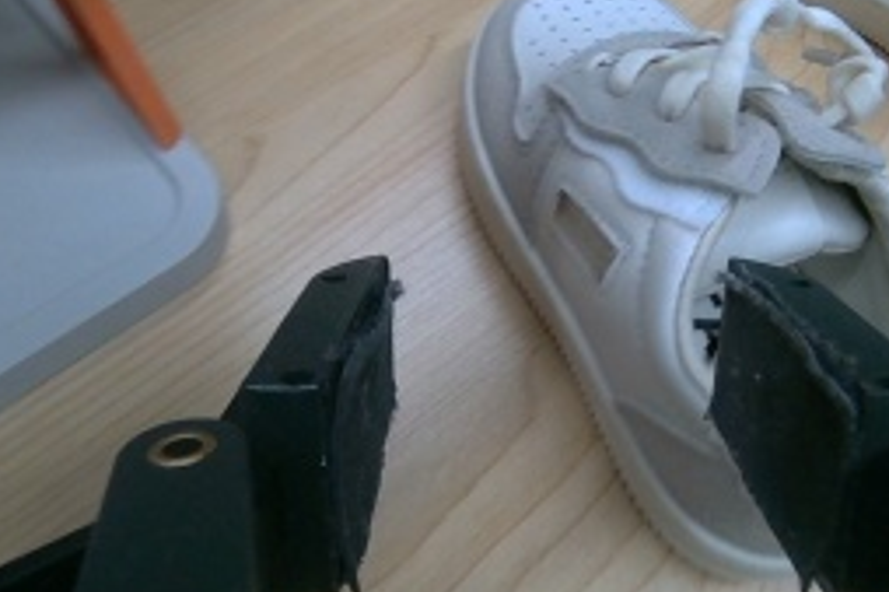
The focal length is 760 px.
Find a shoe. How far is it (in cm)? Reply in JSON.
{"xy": [656, 162], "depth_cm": 14.4}
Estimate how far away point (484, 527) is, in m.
0.17
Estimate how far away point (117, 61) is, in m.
0.18
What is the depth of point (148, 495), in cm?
6.2
